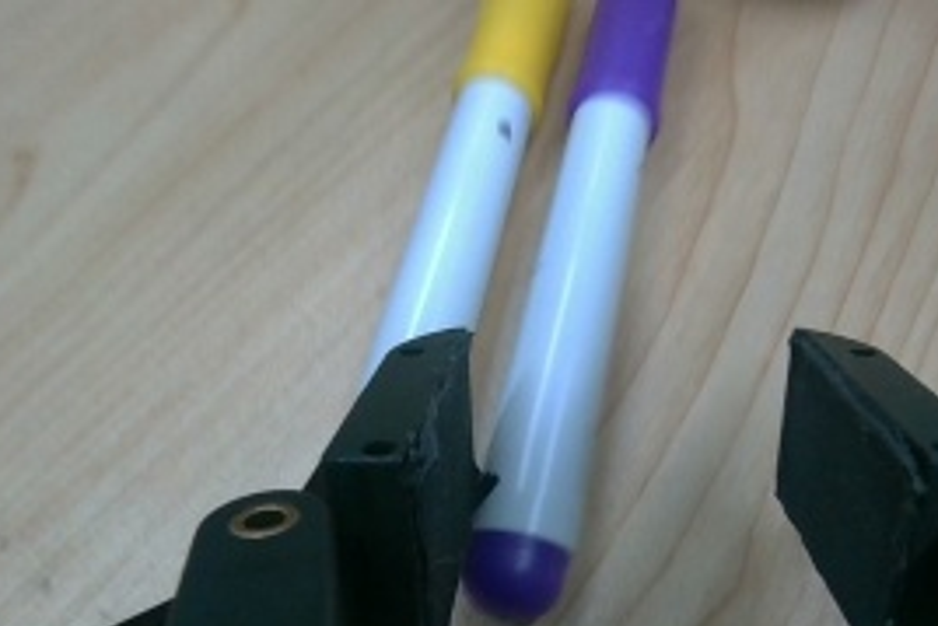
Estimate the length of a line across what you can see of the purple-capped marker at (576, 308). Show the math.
Real span ≈ 1.4 cm
Opposite edges: (528, 299), (617, 317)
Span in pixels = √((617 - 528)² + (317 - 299)²) = 91 px
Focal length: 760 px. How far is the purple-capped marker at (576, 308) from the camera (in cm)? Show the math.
Depth = focal length · real span / span in pixels = 760 · 1.4 / 91 = 11.7 cm
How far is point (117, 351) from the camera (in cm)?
13.1
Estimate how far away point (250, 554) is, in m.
0.066
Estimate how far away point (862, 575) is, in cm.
8.2
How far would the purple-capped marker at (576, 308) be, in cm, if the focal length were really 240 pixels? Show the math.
Depth = focal length · real span / span in pixels = 240 · 1.4 / 91 = 3.7 cm
